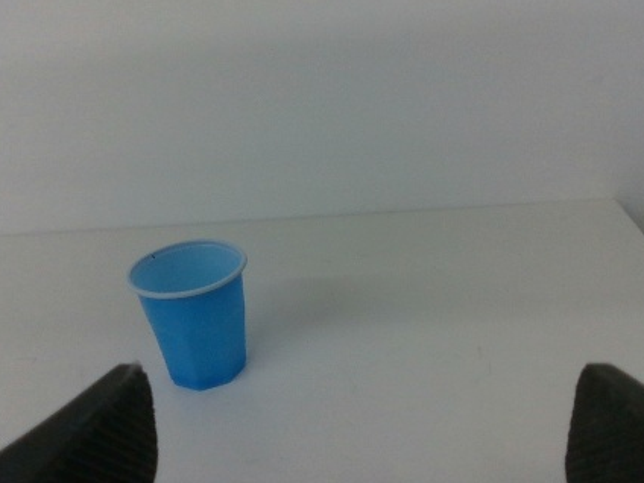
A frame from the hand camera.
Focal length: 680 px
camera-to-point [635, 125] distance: 611 mm
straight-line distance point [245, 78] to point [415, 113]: 154 mm
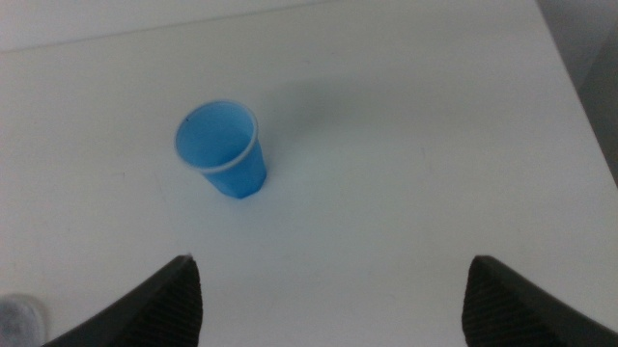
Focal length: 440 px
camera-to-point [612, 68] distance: 595 mm
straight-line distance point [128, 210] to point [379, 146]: 251 mm
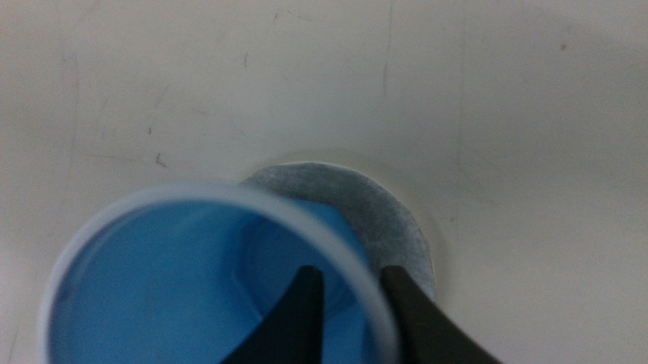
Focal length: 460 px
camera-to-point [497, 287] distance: 149 mm
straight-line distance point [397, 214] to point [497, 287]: 40 mm
